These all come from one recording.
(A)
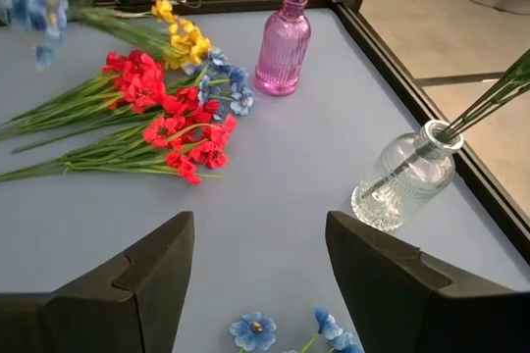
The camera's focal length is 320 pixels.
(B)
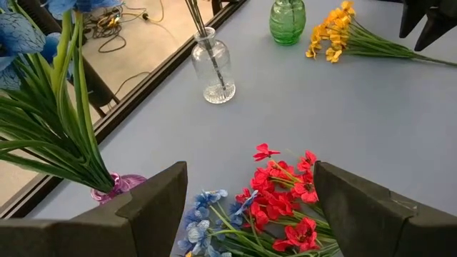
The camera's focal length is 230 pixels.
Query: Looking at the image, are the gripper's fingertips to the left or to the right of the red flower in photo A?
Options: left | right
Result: right
